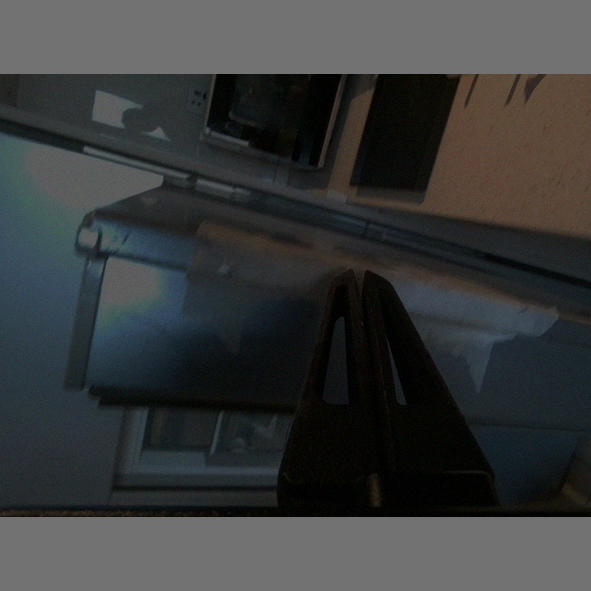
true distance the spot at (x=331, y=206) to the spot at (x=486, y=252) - 39.3 centimetres.
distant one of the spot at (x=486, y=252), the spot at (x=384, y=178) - The spot at (x=486, y=252).
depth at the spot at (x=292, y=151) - 93.4 centimetres.
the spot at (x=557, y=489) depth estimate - 105.5 centimetres.
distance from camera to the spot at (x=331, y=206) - 77.9 centimetres.
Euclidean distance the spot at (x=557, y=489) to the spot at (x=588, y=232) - 109.3 centimetres.
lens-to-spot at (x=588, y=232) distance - 29.9 centimetres.
